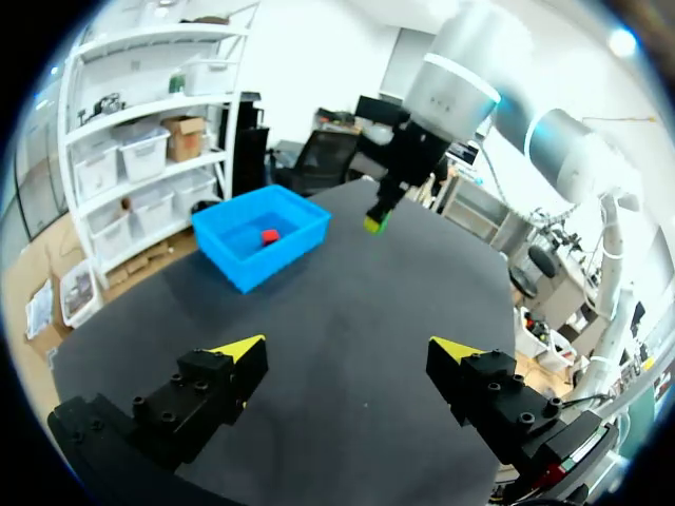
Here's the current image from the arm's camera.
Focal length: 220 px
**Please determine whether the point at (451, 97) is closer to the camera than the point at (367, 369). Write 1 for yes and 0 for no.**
1

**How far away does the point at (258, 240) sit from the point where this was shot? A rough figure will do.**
around 43 centimeters

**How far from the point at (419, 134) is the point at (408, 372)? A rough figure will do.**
around 33 centimeters

